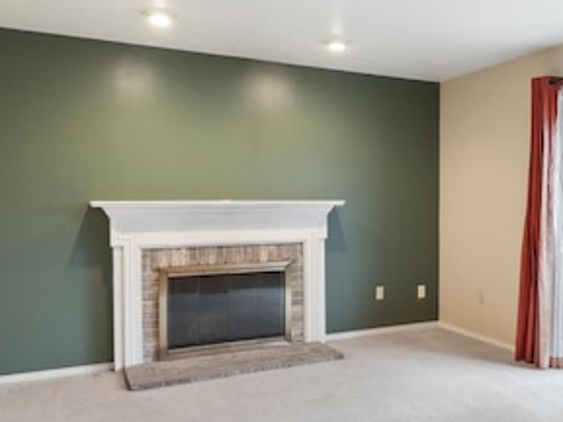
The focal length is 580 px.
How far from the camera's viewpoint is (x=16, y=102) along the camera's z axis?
459 centimetres

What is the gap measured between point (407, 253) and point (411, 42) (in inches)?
85.0

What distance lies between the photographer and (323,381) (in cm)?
414

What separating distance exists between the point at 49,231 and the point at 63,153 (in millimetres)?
572

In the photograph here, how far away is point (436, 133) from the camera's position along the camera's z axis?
5.64 m

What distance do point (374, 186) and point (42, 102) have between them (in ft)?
8.93

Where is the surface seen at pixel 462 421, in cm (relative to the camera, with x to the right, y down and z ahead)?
(105, 122, 325)

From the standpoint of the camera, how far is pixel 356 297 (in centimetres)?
540

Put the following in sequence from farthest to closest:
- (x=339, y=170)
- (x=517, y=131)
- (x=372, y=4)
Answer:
(x=339, y=170), (x=517, y=131), (x=372, y=4)

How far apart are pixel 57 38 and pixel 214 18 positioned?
1.31m

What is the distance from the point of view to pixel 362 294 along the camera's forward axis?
17.8 ft

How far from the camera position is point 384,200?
17.9ft

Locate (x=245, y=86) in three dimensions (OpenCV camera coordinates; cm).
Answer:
(-26, -106, 508)

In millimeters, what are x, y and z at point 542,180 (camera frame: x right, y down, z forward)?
(1968, -228, 4076)

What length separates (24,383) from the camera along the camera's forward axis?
4563mm

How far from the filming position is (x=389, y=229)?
5.50 m

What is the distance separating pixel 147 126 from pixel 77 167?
1.90 feet

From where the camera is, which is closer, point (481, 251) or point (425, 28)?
point (425, 28)

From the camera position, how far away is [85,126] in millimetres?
4730

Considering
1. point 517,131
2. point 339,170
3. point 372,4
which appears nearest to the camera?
point 372,4

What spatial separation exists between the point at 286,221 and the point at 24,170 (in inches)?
75.1

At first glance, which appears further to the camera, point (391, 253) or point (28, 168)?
point (391, 253)
